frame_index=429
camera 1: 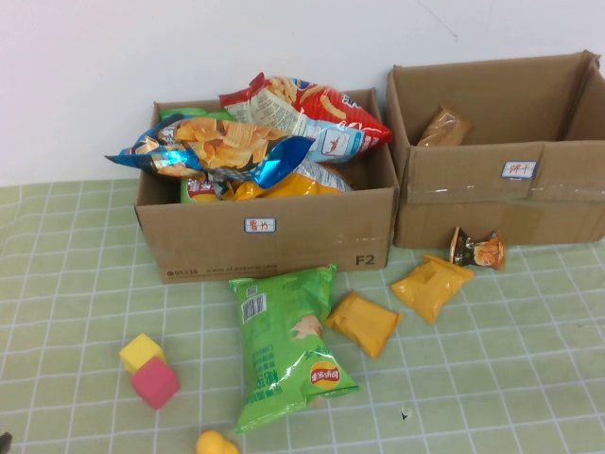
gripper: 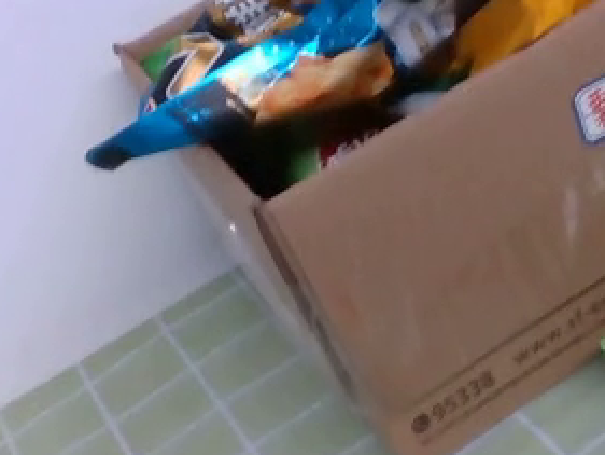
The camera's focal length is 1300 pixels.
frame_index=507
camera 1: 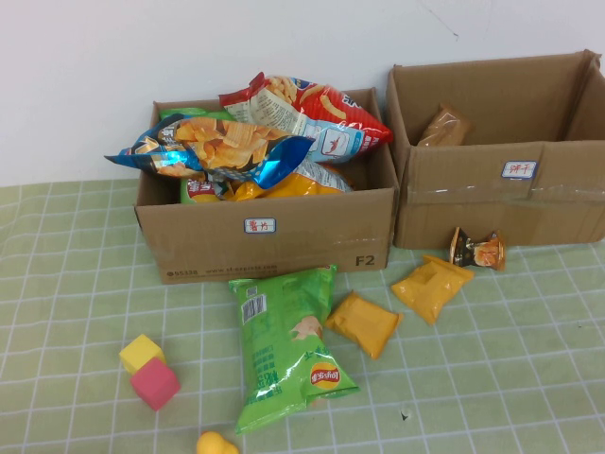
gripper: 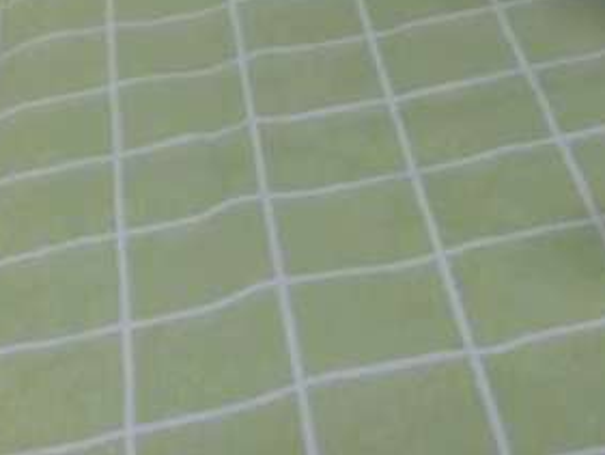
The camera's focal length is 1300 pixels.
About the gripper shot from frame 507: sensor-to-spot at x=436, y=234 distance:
40.8 centimeters
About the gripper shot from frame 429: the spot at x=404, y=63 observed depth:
51.5 centimeters
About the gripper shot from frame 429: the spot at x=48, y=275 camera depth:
71.4 centimeters
